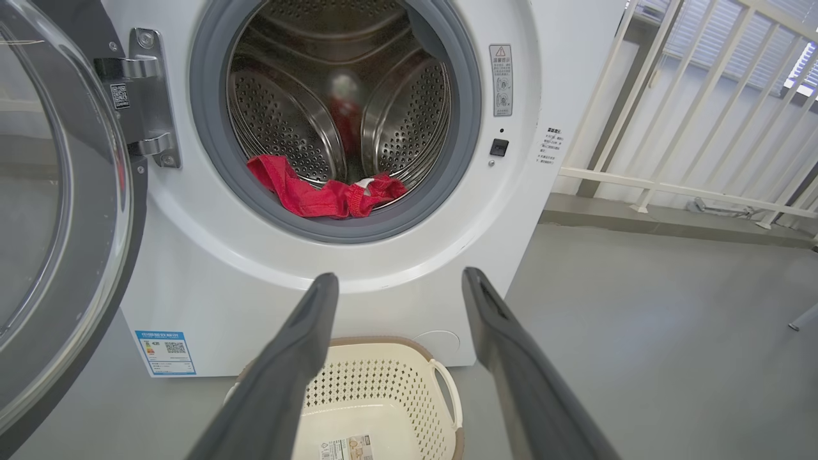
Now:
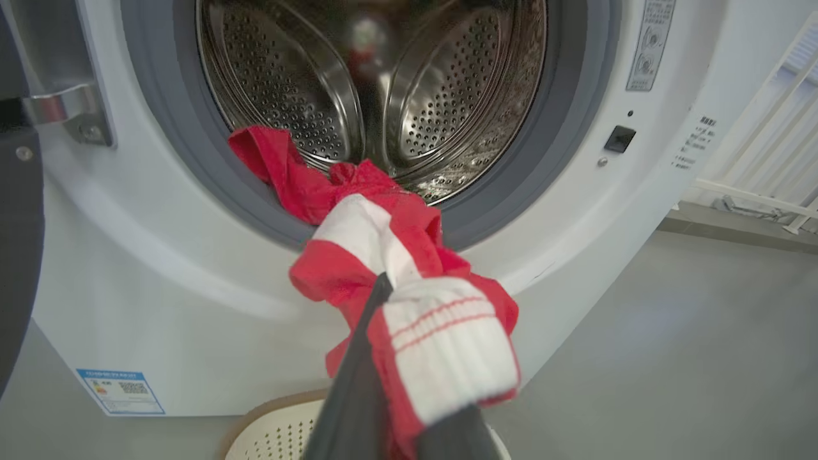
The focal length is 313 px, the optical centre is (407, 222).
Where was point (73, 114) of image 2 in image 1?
[162, 149]
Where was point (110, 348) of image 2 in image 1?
[164, 310]
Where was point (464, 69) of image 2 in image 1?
[421, 105]
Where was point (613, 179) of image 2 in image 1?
[501, 174]
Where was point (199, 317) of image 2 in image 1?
[227, 283]
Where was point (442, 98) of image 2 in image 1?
[406, 128]
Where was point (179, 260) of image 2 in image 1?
[215, 241]
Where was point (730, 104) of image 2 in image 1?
[569, 118]
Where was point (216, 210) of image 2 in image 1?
[240, 207]
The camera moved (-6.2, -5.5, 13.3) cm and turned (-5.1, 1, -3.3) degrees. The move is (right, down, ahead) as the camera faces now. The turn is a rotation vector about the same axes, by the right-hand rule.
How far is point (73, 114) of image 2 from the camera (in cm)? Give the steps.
In image 1: (162, 149)
Lens distortion: too large to triangulate
Depth ≈ 16.7 cm
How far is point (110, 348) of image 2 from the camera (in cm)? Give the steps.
In image 1: (164, 310)
Lens distortion: too large to triangulate
Depth ≈ 27.7 cm
